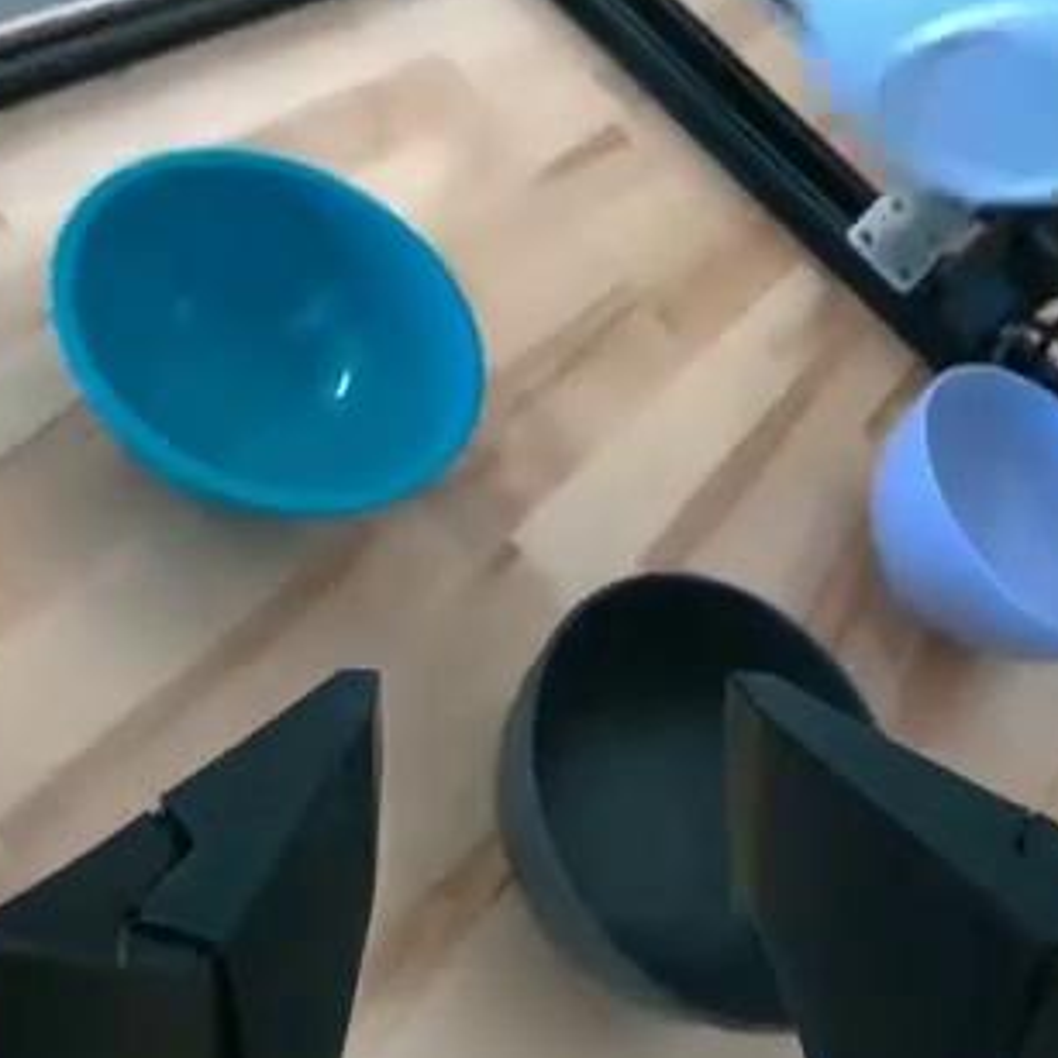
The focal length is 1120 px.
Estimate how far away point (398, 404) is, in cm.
42.4
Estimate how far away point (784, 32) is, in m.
0.761
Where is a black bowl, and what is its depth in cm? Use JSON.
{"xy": [608, 759], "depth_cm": 41.1}
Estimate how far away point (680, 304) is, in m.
0.586
